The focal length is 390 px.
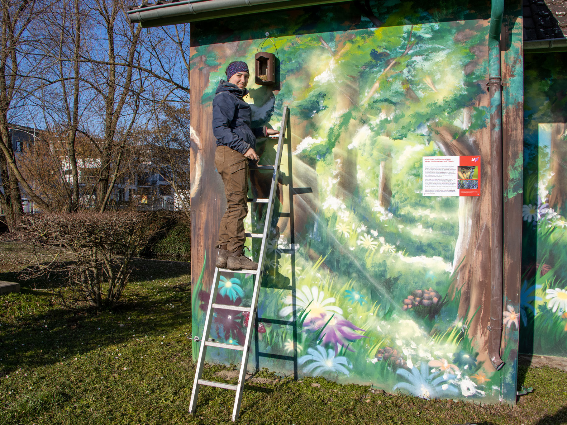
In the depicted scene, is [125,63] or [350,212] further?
[125,63]

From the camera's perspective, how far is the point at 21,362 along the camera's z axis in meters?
4.36

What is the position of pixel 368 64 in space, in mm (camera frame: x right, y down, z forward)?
(850, -1491, 3918)

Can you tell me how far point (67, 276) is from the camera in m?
6.37

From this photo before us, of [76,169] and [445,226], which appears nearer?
[445,226]

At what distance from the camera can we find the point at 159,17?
412 cm

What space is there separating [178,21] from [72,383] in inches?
156

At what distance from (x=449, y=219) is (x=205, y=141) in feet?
8.80

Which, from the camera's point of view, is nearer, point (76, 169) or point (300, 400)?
point (300, 400)

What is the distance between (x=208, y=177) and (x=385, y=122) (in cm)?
198

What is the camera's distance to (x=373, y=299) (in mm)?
3924

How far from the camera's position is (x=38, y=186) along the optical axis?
13186 mm

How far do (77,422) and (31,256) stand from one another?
355 inches

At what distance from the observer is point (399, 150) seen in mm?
3849

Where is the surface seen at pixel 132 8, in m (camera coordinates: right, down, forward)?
(-1.67, -2.26, 4.31)

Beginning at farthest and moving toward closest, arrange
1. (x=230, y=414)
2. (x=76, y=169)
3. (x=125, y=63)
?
(x=76, y=169) → (x=125, y=63) → (x=230, y=414)

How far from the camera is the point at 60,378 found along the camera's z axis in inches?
159

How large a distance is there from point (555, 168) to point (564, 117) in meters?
0.59

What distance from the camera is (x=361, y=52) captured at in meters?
3.93

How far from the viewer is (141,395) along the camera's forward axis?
3769mm

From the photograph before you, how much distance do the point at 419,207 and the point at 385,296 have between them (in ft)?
3.11

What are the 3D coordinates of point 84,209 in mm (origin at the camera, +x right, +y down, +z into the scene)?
(-5618, -97, 10949)

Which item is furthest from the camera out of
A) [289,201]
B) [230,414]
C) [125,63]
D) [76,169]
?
[76,169]
